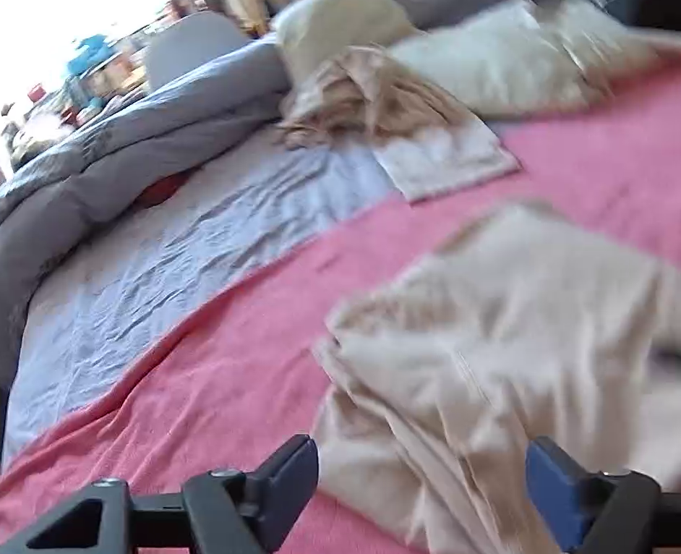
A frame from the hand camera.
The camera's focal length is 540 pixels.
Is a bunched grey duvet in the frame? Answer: Yes
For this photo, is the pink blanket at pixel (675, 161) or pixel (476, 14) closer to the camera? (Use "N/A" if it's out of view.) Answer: The pink blanket at pixel (675, 161)
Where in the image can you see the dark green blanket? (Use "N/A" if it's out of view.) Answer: N/A
